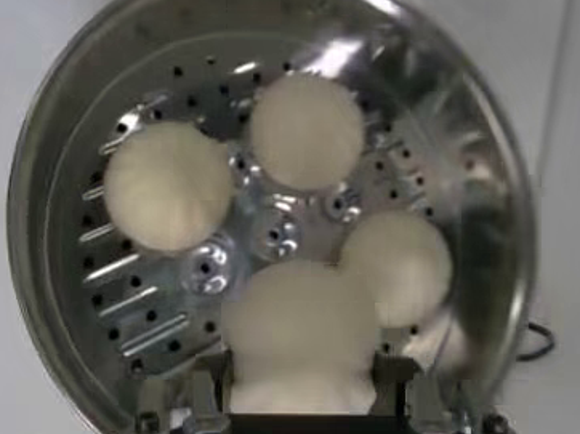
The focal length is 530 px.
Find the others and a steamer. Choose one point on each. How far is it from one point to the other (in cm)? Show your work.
Others: at (169, 184), depth ≈ 28.8 cm
Steamer: at (39, 231), depth ≈ 28.2 cm
Difference in the image plane ≈ 7.3 cm
Depth difference = 28.8 - 28.2 = 0.6 cm
Distance = √(difference in the image plane² + depth difference²) = √(7.3² + 0.6²) = 7.3 cm
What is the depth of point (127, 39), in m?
0.302
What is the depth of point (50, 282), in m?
0.291
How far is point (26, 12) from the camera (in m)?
0.476
